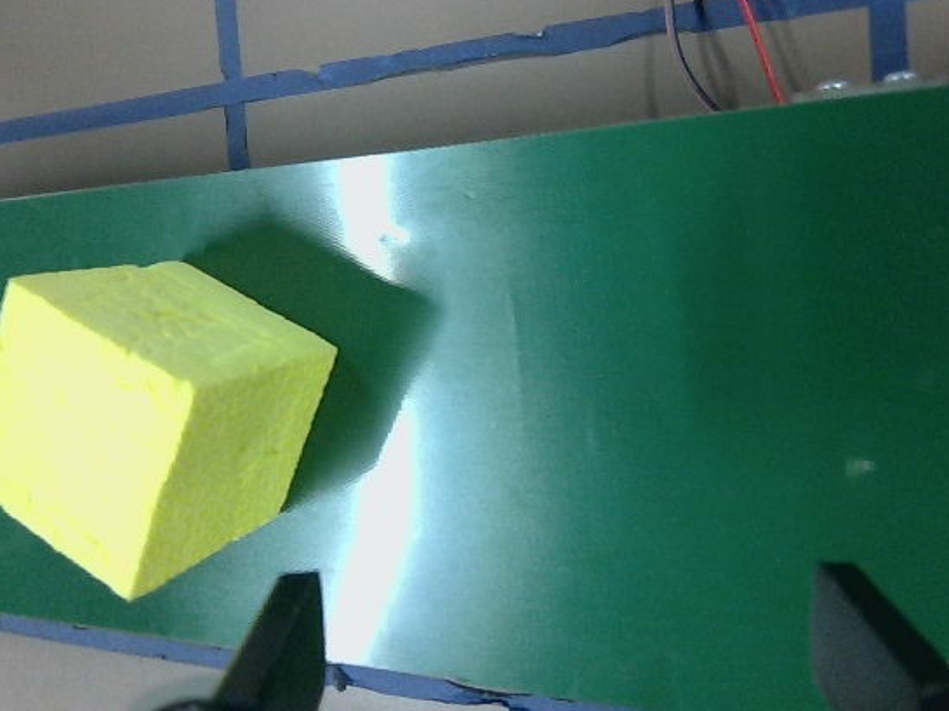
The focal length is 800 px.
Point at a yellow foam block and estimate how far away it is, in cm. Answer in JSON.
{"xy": [141, 426], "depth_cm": 18.7}
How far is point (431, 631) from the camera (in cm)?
22.7
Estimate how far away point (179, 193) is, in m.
0.25
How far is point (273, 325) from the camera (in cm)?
23.0
